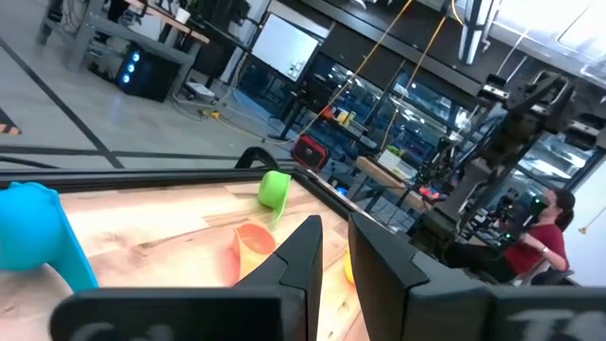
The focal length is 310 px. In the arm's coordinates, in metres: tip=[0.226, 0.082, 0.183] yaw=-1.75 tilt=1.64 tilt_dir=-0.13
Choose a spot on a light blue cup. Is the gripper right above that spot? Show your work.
Light blue cup: pixel (39, 242)
Where the gripper would land: below the picture
Offset right in the picture ≈ -0.142 m
Offset up in the picture ≈ 0.101 m
Picture right, in the arm's axes = (cos(yaw), sin(yaw)) = (cos(-1.75), sin(-1.75)) = (-0.178, -0.984)
Picture up, in the arm's axes = (-sin(yaw), cos(yaw)) = (0.984, -0.178)
Move = offset right * picture right + offset up * picture up = -0.142 * (-0.178, -0.984) + 0.101 * (0.984, -0.178) = (0.125, 0.122) m
New position = tip + move = (0.226, 0.082) + (0.125, 0.122) = (0.351, 0.204) m
Distance to move = sqrt(0.125^2 + 0.122^2) = 0.175 m
Lined up (within 0.02 m)? 0.175 >= 0.02, so no
